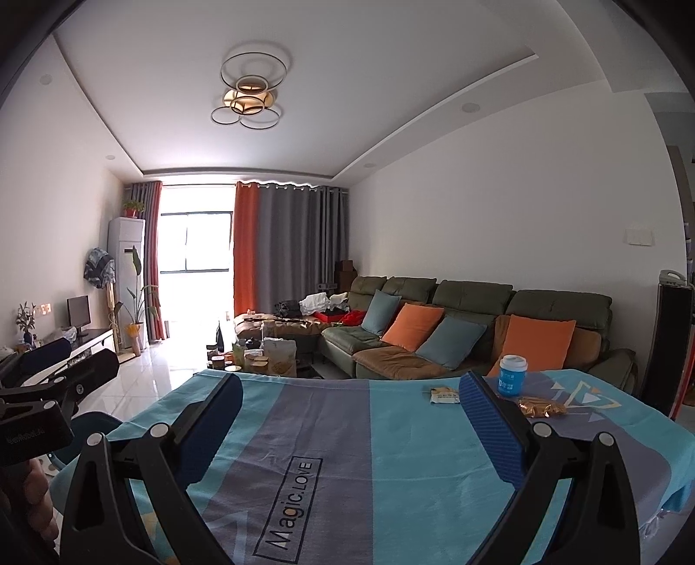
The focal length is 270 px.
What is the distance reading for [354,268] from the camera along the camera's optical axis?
394.8cm

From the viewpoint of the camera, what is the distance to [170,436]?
0.193 ft

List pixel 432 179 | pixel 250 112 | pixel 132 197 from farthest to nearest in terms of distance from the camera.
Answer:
pixel 132 197
pixel 432 179
pixel 250 112

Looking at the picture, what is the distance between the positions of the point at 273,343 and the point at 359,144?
2.476 meters

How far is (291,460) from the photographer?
11.10 inches

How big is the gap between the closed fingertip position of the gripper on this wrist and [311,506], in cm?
19.2

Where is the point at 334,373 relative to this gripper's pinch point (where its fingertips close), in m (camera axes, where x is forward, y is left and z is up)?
(2.014, 0.131, -0.567)

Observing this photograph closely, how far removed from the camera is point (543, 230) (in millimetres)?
1389

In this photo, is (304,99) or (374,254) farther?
(374,254)

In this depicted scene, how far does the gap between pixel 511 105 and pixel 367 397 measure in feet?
7.643

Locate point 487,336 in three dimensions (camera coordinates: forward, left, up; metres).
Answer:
(1.503, -0.860, -0.224)

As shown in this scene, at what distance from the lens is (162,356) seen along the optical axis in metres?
2.552

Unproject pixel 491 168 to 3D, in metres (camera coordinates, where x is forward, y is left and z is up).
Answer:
(1.726, -1.137, 1.059)

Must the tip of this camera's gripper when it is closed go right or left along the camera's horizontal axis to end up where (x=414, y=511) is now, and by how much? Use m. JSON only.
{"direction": "right", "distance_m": 0.063}

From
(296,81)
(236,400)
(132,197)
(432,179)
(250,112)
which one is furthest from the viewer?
(132,197)

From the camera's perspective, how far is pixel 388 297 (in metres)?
2.436

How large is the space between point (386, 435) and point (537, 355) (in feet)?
3.726

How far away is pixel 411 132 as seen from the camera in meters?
2.185

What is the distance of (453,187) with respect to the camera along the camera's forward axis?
2.140 m

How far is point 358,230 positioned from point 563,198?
2951 mm

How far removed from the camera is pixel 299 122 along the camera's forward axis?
2139 millimetres

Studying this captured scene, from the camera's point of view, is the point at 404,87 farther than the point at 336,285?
No

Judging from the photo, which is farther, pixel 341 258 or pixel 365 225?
pixel 341 258

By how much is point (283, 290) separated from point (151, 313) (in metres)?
2.003

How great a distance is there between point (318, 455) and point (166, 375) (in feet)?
8.406

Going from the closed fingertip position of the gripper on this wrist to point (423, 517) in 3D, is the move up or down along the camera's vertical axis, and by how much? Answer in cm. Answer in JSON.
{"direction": "down", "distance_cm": 17.4}

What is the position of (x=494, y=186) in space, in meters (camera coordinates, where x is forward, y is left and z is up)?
(1.731, -1.133, 0.898)
